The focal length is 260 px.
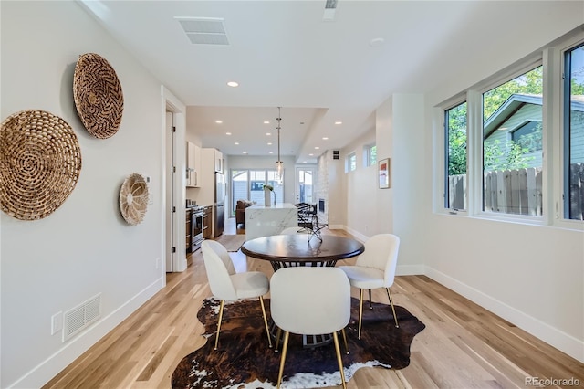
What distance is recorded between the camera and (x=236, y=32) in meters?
2.29

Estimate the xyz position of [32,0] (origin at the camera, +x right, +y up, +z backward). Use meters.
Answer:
(-1.62, 1.21, -1.63)

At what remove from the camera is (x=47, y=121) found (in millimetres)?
1658

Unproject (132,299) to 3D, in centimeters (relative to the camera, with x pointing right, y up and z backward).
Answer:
(-164, -107, -269)

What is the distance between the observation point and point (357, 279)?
2.24 meters

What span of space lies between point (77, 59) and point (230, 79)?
1.55 metres

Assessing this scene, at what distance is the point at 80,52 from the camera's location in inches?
79.8

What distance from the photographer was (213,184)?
7.16 meters

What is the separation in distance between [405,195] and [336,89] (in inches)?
71.9

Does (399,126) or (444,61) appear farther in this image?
(399,126)

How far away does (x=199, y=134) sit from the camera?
7520mm

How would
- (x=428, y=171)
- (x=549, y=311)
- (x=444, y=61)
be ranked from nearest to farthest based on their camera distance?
(x=549, y=311) → (x=444, y=61) → (x=428, y=171)

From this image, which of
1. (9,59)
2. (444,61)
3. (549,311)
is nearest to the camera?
(9,59)

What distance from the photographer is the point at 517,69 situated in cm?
253

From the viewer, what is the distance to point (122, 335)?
2252 millimetres

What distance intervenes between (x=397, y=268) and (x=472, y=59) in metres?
2.73

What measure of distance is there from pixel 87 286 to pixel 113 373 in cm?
70

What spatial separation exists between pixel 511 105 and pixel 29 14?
4.02m

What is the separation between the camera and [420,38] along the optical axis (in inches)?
94.2

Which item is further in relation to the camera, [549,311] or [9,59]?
[549,311]

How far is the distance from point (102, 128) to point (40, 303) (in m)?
1.34

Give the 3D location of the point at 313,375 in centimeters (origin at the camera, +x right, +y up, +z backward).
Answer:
(14, -119, -172)

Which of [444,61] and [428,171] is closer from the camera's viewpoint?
[444,61]
